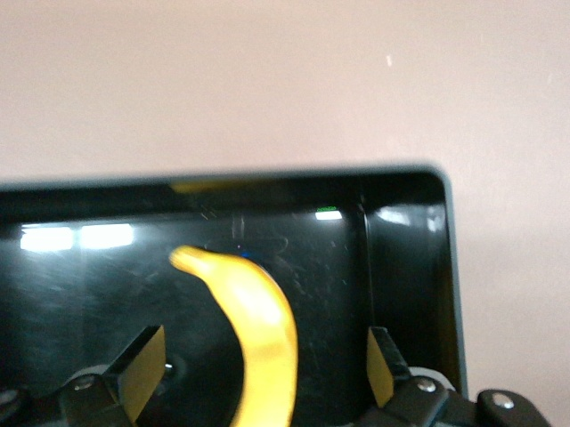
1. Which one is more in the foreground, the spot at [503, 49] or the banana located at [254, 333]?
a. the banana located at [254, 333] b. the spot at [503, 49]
a
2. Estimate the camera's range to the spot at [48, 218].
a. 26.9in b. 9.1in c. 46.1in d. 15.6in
b
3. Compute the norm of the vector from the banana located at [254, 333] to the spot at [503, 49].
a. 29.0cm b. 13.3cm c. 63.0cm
a
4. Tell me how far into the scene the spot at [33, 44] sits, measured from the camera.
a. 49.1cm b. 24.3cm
b
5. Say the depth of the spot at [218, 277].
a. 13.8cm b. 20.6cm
b
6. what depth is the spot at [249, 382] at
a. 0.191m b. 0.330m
a
